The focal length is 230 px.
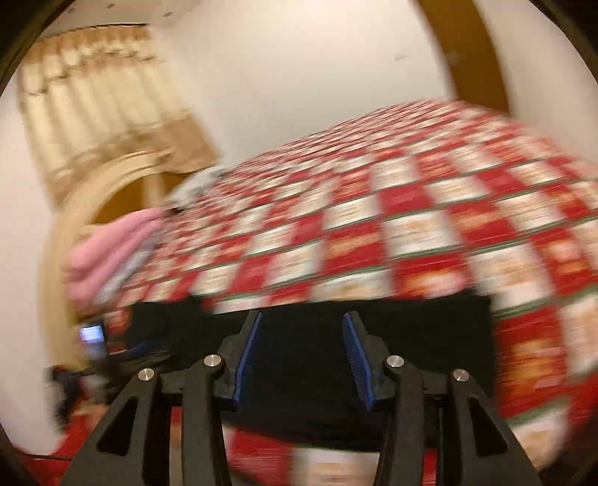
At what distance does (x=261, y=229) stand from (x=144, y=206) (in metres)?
1.17

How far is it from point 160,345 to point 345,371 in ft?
0.98

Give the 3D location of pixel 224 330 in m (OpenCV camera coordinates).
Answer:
(-0.101, 0.096, 0.279)

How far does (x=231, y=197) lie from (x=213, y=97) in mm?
1930

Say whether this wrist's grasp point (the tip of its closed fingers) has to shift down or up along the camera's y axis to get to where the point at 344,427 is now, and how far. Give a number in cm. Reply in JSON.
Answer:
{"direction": "down", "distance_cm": 9.6}

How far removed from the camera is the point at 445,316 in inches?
6.78

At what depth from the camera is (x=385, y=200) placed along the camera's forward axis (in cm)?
35.3

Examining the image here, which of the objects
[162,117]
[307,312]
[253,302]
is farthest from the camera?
[162,117]

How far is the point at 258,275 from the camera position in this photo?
35.7cm

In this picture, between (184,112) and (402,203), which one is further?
(184,112)

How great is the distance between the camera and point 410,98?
164.9cm

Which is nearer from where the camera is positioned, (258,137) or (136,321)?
(136,321)

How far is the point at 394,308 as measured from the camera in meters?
0.20

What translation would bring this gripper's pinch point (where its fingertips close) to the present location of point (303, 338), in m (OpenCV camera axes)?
(0.001, 0.046, 0.096)

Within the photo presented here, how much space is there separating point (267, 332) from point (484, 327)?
0.23m

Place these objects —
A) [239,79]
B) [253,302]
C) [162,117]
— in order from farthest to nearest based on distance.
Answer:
[239,79] > [162,117] > [253,302]

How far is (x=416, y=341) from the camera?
0.17m

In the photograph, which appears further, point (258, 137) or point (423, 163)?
point (258, 137)

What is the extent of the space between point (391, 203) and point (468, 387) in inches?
12.89

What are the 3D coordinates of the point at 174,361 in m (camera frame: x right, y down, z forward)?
(-0.177, 0.146, 0.261)

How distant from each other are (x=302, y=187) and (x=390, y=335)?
0.48 meters

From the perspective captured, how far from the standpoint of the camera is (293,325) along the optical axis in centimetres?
24.3

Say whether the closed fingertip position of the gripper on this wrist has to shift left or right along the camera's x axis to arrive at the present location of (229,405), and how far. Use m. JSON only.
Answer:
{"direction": "left", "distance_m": 0.025}

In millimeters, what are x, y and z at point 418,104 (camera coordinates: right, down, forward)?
(648, -846, 942)

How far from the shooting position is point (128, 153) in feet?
3.57

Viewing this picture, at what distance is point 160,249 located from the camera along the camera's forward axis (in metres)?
0.73

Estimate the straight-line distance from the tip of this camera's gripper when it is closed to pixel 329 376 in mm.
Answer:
89
